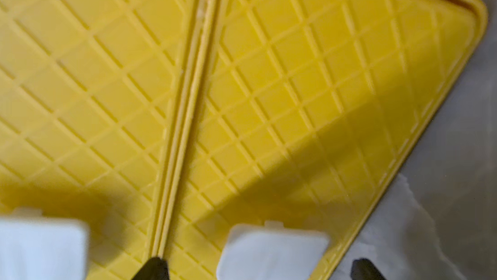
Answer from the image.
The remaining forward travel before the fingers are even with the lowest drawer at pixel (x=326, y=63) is 1 centimeter.
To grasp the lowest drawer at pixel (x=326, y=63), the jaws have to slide right.
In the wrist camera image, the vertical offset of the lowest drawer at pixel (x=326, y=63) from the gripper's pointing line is 6 centimeters up.
